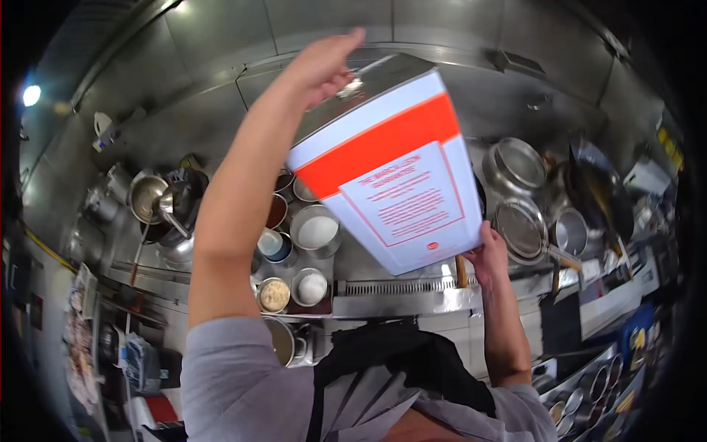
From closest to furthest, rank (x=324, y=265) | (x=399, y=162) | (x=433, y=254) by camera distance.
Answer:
(x=399, y=162), (x=433, y=254), (x=324, y=265)

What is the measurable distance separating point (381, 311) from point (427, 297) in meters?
0.20

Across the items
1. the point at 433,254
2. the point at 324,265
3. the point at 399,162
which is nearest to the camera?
the point at 399,162

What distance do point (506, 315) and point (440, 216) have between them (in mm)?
233

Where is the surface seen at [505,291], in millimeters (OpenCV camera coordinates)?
(289, 125, 332)

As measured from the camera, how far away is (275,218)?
78.0 cm

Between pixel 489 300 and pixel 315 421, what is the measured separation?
14.59 inches

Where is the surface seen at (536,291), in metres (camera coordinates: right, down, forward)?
(0.794, 0.286, 0.679)

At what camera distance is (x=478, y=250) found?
0.42 meters

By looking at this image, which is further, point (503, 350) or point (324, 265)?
point (324, 265)

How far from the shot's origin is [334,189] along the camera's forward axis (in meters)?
0.31

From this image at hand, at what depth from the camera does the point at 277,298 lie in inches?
27.66

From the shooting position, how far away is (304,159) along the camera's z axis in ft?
0.88

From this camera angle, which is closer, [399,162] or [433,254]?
[399,162]

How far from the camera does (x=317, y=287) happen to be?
726 mm

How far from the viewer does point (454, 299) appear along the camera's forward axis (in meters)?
0.84

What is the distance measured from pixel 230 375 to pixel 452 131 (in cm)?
34.2

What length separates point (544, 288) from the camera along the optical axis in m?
0.67

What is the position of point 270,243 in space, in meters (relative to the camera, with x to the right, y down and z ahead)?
(-0.250, 0.062, 0.691)

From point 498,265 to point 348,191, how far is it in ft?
1.01

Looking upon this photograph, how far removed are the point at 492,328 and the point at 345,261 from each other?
69.2 centimetres

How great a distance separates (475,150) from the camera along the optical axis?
1.12 meters
